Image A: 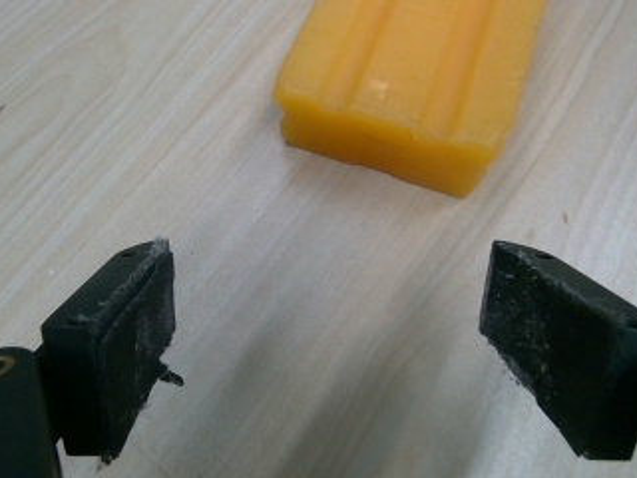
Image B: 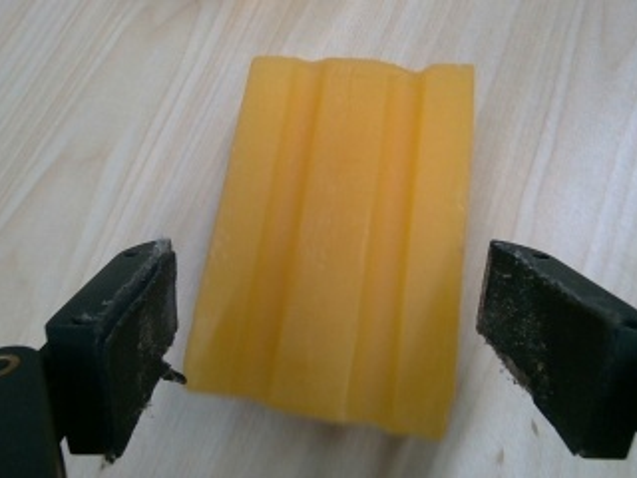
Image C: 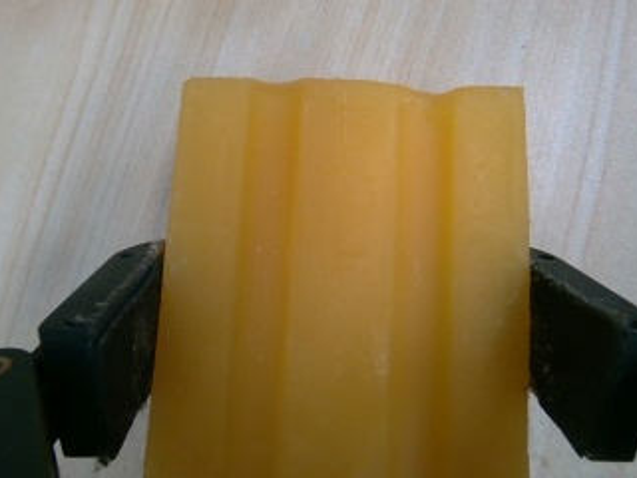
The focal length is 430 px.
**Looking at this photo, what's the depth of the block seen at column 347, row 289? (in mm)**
Around 72 millimeters.

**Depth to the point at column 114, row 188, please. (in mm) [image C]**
117 millimeters or so.

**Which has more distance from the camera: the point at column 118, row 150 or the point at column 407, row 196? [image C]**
Farther: the point at column 118, row 150

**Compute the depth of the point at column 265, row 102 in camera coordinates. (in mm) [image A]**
The camera is 166 millimeters from the point at column 265, row 102.

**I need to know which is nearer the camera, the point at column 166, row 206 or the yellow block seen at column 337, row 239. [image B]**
The yellow block seen at column 337, row 239 is in front.

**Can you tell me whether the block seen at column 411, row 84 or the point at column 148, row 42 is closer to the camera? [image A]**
Looks like the block seen at column 411, row 84.

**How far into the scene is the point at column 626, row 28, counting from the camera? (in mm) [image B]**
It's 166 millimeters away.

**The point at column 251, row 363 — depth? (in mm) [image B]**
114 millimeters.

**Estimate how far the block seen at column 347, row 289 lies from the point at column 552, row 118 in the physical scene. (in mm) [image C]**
Straight line: 86 millimeters.

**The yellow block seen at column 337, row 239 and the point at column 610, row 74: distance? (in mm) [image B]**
It comes to 123 millimeters.

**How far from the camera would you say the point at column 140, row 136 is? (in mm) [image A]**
Its depth is about 162 millimeters.

